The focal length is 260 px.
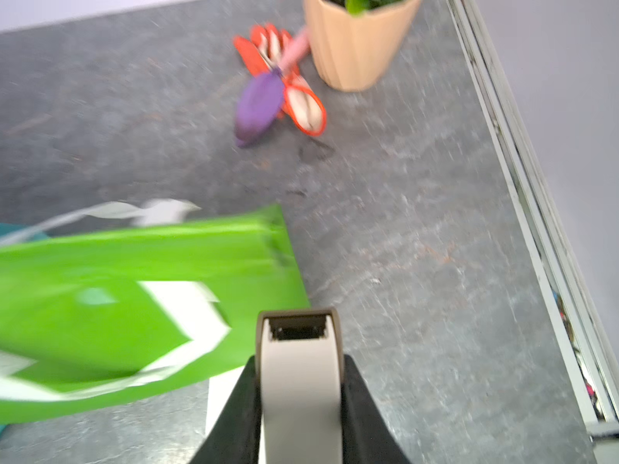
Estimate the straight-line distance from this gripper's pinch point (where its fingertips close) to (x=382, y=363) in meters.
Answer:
0.237

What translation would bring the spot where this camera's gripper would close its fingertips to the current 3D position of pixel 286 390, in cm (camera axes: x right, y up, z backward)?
(-0.2, 0.6, 2.2)

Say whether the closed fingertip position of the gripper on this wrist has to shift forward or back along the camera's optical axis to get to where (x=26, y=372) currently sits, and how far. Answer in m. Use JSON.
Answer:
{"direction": "forward", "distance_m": 0.037}

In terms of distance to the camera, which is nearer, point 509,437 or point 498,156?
point 509,437

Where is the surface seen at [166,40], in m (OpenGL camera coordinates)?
(-0.231, 0.288, -0.399)

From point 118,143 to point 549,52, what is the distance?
0.582 m

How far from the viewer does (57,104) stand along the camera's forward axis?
0.376 m

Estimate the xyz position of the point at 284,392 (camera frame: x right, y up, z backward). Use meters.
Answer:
(-0.007, -0.042, -0.075)

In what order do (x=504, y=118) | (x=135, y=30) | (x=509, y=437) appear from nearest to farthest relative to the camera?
(x=509, y=437) < (x=504, y=118) < (x=135, y=30)

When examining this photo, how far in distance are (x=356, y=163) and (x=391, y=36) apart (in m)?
0.134

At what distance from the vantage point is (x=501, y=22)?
384mm

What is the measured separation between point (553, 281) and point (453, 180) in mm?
154

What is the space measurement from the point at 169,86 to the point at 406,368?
1.577 feet

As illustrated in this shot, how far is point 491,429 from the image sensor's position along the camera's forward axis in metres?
0.286

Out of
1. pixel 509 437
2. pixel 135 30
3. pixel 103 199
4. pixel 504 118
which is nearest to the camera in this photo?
pixel 509 437

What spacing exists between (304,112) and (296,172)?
7.1 cm

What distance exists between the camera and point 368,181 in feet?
1.134

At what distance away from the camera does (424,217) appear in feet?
1.100

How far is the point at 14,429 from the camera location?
0.285 m

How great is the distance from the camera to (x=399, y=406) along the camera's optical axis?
29.1cm

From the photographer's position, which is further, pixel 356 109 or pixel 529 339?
pixel 356 109

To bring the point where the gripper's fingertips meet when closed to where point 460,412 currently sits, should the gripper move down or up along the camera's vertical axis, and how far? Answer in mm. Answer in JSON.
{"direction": "down", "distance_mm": 130}

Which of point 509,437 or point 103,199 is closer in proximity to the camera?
point 509,437

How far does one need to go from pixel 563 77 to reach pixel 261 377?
455 millimetres

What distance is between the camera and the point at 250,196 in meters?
0.341

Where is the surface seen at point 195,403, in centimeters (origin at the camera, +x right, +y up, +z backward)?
(-12.9, -18.0, -29.0)

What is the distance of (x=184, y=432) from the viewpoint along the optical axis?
0.933 feet
